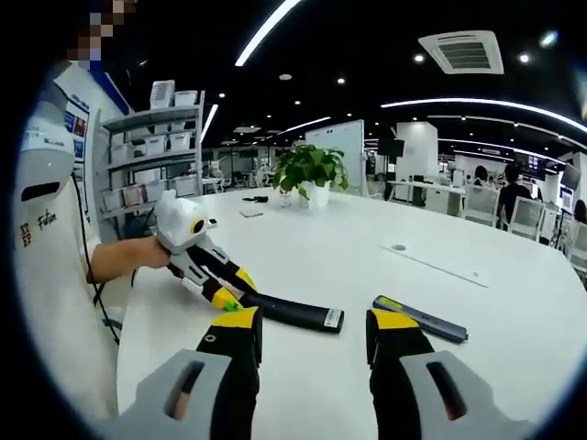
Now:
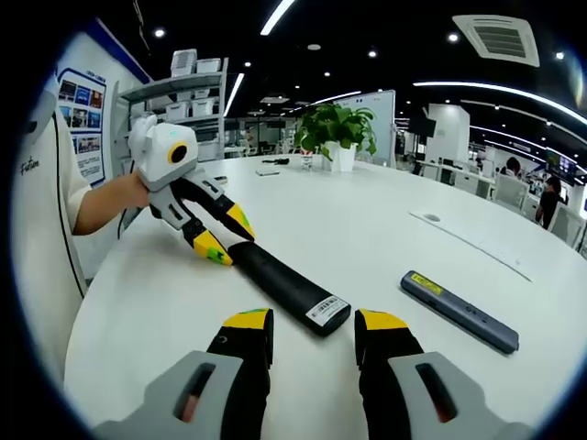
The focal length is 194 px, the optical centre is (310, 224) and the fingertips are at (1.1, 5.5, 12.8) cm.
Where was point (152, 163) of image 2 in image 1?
[177, 232]
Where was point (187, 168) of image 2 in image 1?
[201, 237]
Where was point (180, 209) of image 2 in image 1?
[199, 270]
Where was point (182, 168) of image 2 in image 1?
[197, 236]
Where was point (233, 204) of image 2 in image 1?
[239, 268]
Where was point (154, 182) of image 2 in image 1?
[177, 247]
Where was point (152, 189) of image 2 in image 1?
[174, 252]
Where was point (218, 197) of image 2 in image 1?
[226, 262]
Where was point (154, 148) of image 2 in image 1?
[181, 220]
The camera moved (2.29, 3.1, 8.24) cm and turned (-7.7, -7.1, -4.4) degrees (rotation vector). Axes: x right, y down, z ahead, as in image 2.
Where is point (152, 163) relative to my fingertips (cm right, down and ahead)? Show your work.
In image 1: (177, 232)
Lens distortion: too large to triangulate
Estimated depth ≈ 14.3 cm
Right of the camera ≈ -16.4 cm
Down from the camera ≈ -6.4 cm
From the fingertips = (right, down, depth) − fingertips = (-16.4, -6.4, 14.3) − (1.1, 5.5, 12.8) = (-17.5, -11.9, 1.5) cm
Between the fingers? no
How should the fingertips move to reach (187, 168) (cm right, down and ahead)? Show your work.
In image 1: (201, 237)
Lens distortion: too large to triangulate
Estimated depth ≈ 19.3 cm
Right of the camera ≈ -15.0 cm
Down from the camera ≈ -6.9 cm
From the fingertips = (right, down, depth) − fingertips = (-15.0, -6.9, 19.3) − (1.1, 5.5, 12.8) = (-16.1, -12.4, 6.5) cm
Between the fingers? no
